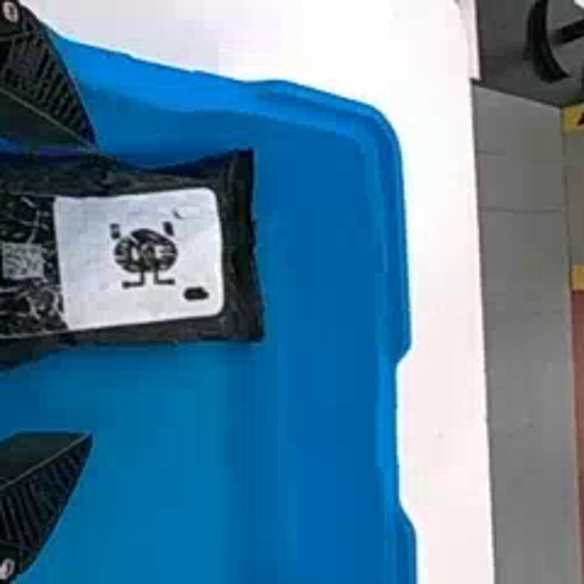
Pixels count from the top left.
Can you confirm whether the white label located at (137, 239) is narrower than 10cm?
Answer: yes
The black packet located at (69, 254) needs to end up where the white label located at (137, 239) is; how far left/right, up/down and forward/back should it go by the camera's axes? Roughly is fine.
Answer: right by 2cm, up by 1cm, forward by 1cm
